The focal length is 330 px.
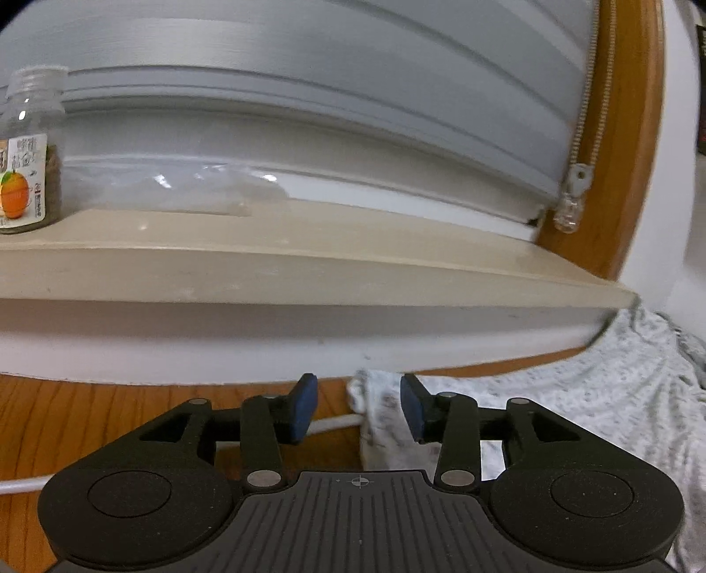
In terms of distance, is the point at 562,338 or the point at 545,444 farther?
the point at 562,338

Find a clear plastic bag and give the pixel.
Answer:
(177, 190)

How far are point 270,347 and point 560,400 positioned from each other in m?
0.263

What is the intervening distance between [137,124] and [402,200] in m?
0.243

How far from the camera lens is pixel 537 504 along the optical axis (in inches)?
1.86

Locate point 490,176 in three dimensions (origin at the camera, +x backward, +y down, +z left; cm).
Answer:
(-30.8, -12.6, -13.6)

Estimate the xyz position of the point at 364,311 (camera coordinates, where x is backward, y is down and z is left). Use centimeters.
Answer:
(-24.1, 1.0, -0.4)

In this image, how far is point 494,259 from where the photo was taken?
0.237 m

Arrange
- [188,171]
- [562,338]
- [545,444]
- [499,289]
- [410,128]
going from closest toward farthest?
[545,444] → [188,171] → [499,289] → [410,128] → [562,338]

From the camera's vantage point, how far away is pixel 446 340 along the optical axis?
0.286 m

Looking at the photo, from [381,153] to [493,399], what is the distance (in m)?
0.228

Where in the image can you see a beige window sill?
(309, 265)

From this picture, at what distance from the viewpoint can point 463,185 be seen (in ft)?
1.047

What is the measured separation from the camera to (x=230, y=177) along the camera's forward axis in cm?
20.0

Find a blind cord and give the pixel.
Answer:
(574,194)

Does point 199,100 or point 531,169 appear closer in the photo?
point 199,100

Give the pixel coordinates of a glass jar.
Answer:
(27, 154)

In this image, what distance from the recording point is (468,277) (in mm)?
200

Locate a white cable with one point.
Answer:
[336,423]

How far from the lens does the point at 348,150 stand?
0.256 meters

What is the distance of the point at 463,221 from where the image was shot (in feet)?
1.130

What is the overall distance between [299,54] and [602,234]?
374 mm
